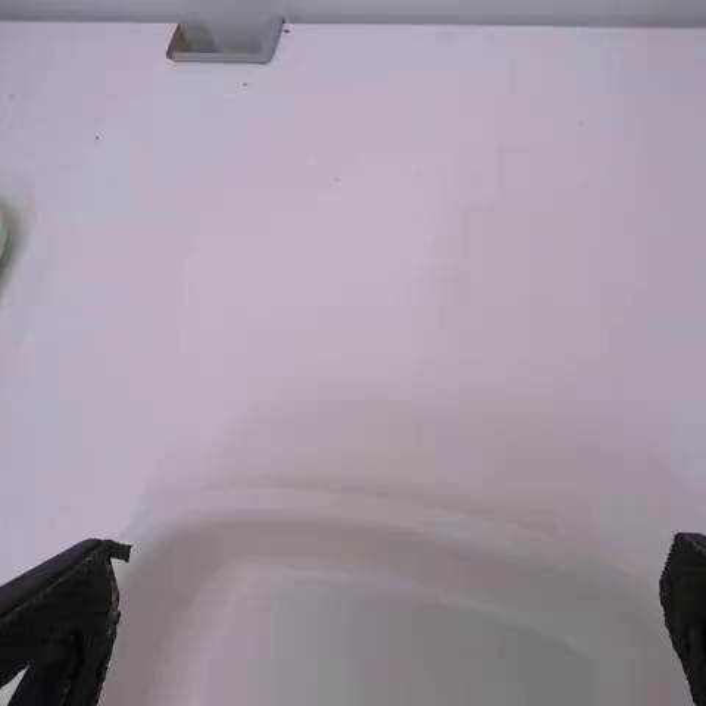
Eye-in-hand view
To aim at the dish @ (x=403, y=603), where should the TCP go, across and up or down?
0.4 centimetres right, then 9.1 centimetres down
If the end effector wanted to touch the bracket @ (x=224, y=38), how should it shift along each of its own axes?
10.1 centimetres left, then 9.6 centimetres up, then 31.9 centimetres forward
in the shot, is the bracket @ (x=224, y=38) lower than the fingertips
no
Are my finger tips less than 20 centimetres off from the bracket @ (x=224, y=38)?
no
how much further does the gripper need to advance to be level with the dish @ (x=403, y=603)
7.3 centimetres
